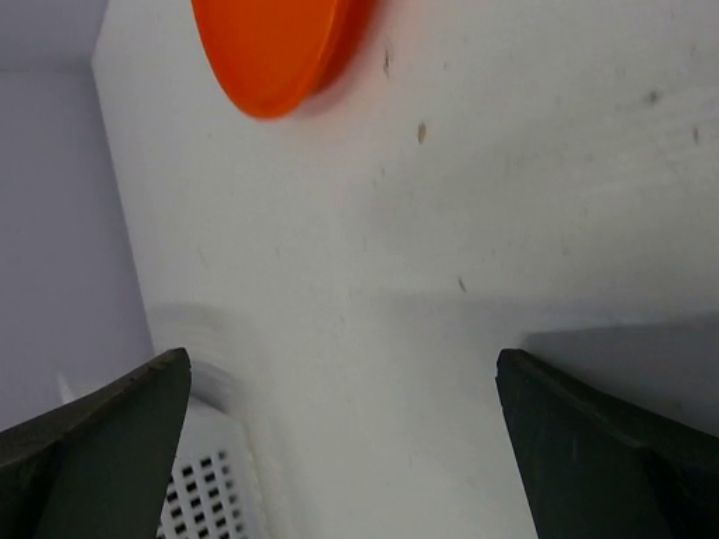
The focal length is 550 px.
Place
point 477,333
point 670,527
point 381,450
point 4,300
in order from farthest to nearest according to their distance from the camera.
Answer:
point 4,300 → point 381,450 → point 477,333 → point 670,527

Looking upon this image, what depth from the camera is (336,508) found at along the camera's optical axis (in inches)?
10.78

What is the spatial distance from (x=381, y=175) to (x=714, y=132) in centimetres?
10.6

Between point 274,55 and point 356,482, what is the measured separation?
19.0 centimetres

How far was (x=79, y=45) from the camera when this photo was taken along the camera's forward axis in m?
0.599

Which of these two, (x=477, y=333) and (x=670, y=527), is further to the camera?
(x=477, y=333)

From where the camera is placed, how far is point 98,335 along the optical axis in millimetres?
677

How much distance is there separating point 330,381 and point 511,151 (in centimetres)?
14.9

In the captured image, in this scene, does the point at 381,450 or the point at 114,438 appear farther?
the point at 381,450

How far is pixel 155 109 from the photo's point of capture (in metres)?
0.438

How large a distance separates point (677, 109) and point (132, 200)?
58.0 cm

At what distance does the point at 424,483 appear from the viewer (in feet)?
0.656

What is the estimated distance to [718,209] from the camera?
0.104 meters

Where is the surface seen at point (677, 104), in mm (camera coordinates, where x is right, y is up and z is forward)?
(62, 32, 107)

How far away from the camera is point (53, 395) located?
0.651 m

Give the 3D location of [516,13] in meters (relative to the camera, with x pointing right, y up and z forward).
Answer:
(0.038, 0.061, 0.132)

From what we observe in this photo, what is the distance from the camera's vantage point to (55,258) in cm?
65.7

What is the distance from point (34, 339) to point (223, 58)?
530mm

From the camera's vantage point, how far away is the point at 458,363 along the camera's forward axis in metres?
0.173

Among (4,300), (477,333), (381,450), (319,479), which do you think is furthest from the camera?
(4,300)

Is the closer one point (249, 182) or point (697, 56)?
point (697, 56)

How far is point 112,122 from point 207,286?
0.321m

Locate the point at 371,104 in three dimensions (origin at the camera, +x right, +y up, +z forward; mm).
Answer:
(4, 56, 188)
